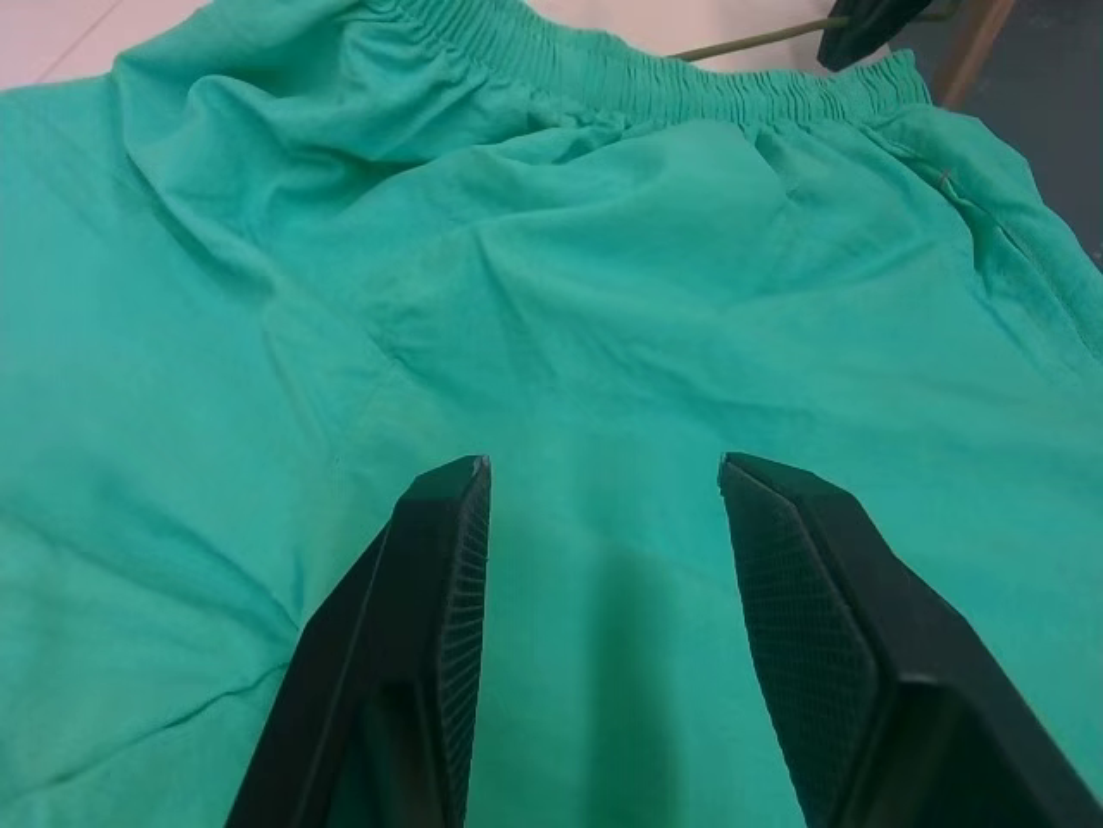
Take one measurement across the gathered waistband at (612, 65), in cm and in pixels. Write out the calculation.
Real span ≈ 17.0 cm
Edge pixels: (443, 43), (906, 105)
Apparent span = √((906 − 443)² + (105 − 43)²) = 467 px
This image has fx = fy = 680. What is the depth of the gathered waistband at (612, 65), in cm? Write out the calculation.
Depth = focal length × real span ÷ apparent span = 680 × 17.0 ÷ 467 = 24.8 cm
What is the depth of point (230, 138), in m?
0.20
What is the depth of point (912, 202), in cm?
22.7
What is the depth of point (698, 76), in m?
0.24
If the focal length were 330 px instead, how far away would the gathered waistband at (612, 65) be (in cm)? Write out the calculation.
Depth = focal length × real span ÷ apparent span = 330 × 17.0 ÷ 467 = 12.0 cm
